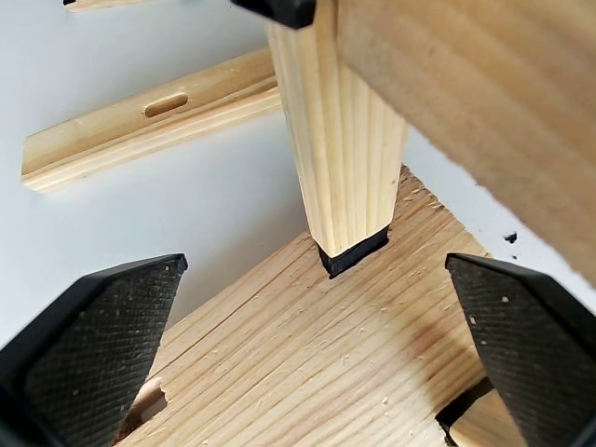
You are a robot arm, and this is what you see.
- Tell me the distance from the viewpoint to point x=277, y=356. [centimetres] No need to be exact. Say it as you would aloud.
- fourteen centimetres
- Tell me the distance from the viewpoint to point x=465, y=289. [centimetres] No need to be exact. Say it as you would aloud.
- nine centimetres
- Tell me the distance from the viewpoint to point x=404, y=103. [centimetres] No need to be exact. Say it as you would aloud.
- five centimetres
- Tell me the distance from the viewpoint to point x=88, y=22. [centimetres] No need to be exact. Say it as you would aloud.
- twenty-five centimetres
